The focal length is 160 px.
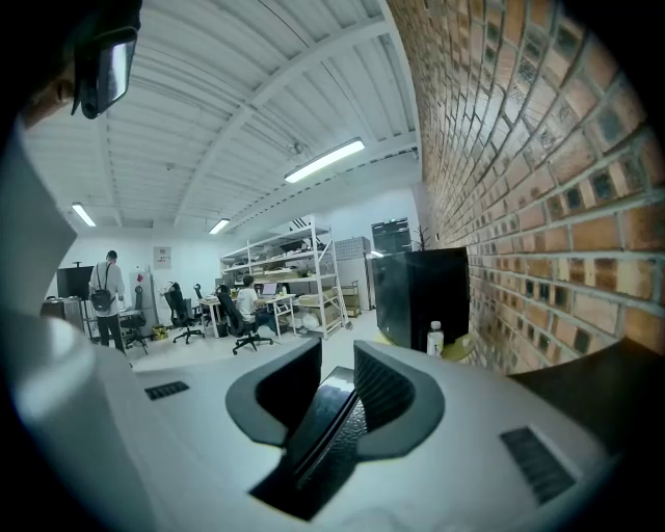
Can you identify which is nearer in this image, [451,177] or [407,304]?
[407,304]

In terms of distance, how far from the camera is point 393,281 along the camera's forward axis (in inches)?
28.89

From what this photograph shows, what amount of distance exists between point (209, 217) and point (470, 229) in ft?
16.937

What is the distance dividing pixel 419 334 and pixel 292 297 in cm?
247.9

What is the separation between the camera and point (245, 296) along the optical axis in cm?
211.5

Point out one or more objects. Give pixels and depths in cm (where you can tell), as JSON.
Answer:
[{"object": "fridge", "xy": [317, 442]}, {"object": "bottle", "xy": [434, 337], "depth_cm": 55.1}]

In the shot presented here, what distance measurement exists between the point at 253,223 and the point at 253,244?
117.3 cm

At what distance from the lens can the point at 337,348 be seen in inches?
82.06

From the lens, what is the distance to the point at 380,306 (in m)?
0.919

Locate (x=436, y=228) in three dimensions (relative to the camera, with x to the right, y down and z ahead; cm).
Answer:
(138.9, -45.4, 186.2)

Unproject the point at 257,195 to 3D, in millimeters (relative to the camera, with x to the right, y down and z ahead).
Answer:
(-1759, -1513, 3222)

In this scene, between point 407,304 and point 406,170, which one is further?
point 406,170

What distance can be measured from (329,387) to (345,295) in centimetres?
363.0

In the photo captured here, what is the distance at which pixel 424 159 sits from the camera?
1559 millimetres

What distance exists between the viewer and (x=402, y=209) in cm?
355.6

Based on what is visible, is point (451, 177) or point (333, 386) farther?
point (451, 177)

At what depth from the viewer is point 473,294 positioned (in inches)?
29.79

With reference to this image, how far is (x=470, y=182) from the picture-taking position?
559mm
